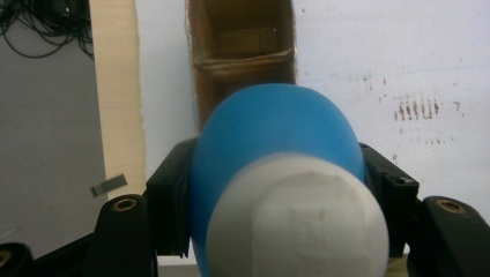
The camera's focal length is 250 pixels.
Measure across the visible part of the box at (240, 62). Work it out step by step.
Actual span ≈ 10.5 cm
Edges: (191, 64), (295, 60)
Span in pixels = √((295 − 191)² + (64 − 60)²) = 104 px
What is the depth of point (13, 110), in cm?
114.5
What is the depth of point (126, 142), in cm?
44.6
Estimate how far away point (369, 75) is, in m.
0.406
